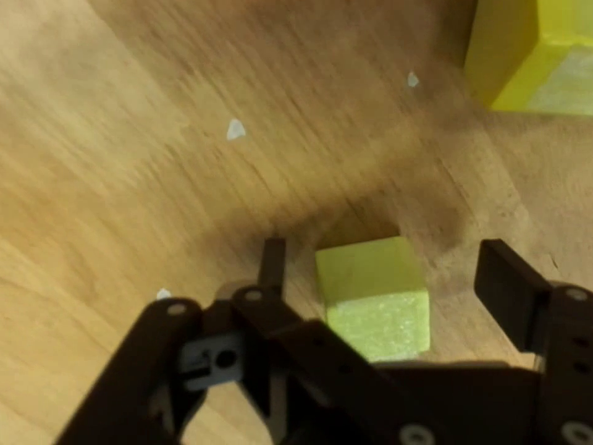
### which is nearer, the spot at (466,98) or the spot at (110,341)
the spot at (466,98)

### I'd like to know which is nearer the camera: the spot at (428,384) or the spot at (136,303).
the spot at (428,384)

### Which is farther out, the spot at (587,425) or the spot at (79,206)?
the spot at (79,206)

### How far is the spot at (487,97) from where the picture was taken?
roughly 12.5 centimeters

### Give me the direct distance from the spot at (79,206) to the spot at (110,341).
roughly 5.9 centimeters

